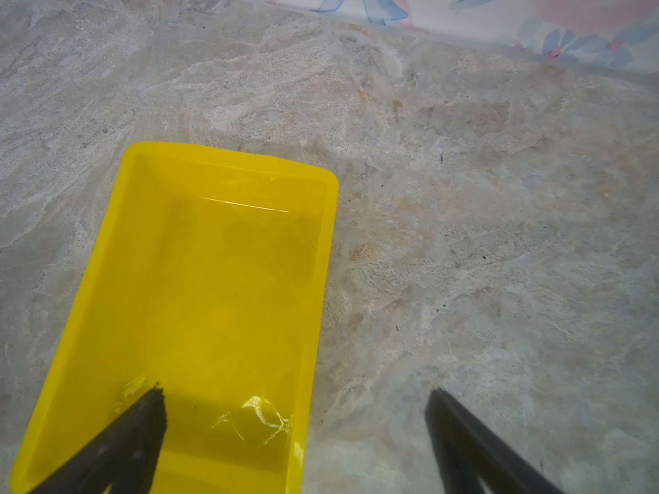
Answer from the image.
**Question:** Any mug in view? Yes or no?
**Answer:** No.

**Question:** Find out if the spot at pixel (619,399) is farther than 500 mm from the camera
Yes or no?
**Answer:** No.

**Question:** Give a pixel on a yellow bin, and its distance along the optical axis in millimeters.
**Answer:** (213,278), 264 mm

